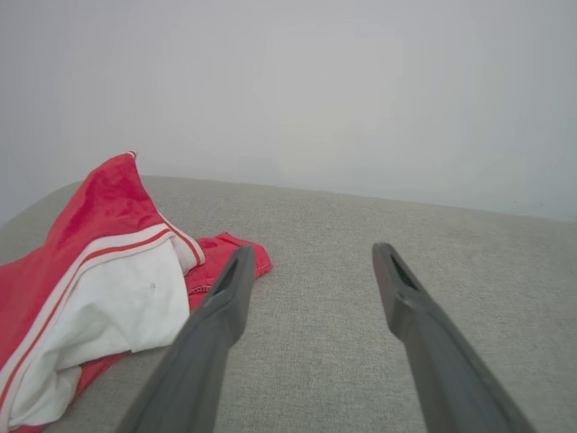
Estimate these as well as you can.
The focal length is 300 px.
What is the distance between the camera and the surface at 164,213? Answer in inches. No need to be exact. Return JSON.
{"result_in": 15}
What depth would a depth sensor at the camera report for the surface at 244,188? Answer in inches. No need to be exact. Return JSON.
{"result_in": 18}
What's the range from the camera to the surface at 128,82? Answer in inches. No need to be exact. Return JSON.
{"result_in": 20}
